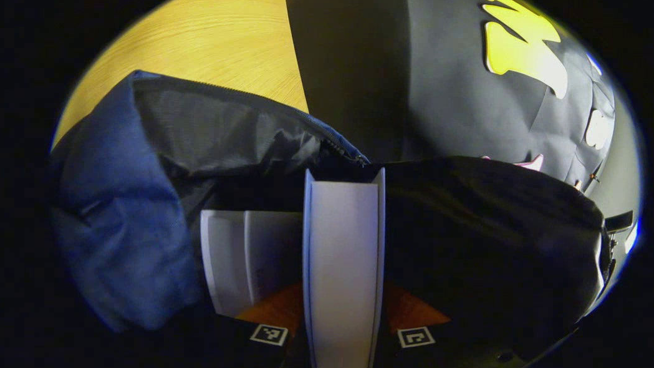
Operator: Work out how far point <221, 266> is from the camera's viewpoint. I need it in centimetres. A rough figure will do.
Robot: approx. 10 centimetres
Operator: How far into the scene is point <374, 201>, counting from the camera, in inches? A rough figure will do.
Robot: approx. 4 inches
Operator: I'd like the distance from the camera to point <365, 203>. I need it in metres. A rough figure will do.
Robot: approx. 0.09 metres
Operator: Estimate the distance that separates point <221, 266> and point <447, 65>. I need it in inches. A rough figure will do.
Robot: approx. 16 inches
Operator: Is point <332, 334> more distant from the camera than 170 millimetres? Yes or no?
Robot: no
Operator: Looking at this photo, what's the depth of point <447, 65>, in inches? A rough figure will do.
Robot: approx. 9 inches
